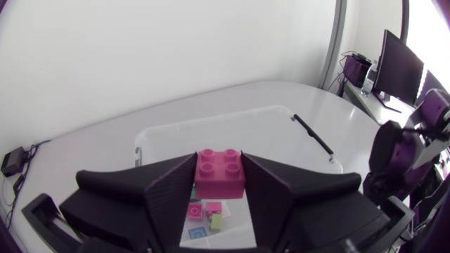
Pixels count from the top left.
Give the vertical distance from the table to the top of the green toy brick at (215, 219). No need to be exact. It reaches 3cm.
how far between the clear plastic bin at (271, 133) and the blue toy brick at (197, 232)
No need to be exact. My estimate is 25cm.
